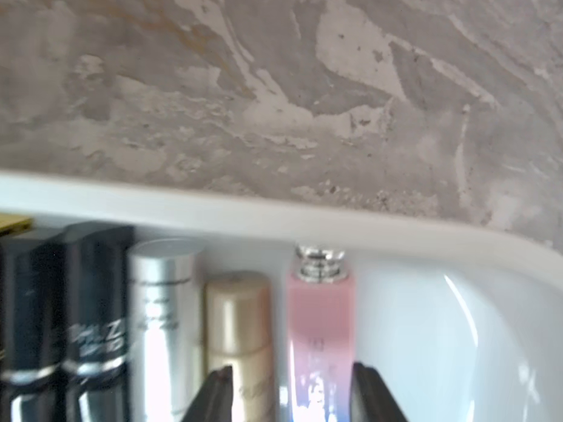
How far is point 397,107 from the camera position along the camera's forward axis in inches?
5.02

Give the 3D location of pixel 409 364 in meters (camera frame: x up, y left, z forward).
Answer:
(-0.046, -0.042, 0.137)

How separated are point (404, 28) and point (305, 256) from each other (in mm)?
74

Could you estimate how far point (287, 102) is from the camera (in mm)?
130

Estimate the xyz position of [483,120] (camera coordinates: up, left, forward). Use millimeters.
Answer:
(27, -65, 126)

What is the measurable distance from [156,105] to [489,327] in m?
0.126

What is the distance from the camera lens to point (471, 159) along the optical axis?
0.129m

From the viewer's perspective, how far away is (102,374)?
0.407 ft

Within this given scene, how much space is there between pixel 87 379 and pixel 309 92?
10.3 cm

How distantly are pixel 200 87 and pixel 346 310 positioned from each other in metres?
0.079

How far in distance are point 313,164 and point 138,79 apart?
64 mm

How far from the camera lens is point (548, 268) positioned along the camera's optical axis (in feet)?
0.225

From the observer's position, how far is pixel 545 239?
0.431 feet

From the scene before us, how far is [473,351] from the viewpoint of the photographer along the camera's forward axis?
0.133 m

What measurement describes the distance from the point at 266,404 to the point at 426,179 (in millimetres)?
80

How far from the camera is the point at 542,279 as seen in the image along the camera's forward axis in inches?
2.72

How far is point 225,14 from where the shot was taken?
127mm

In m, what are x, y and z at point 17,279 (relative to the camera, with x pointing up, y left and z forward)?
(-0.017, 0.074, 0.121)
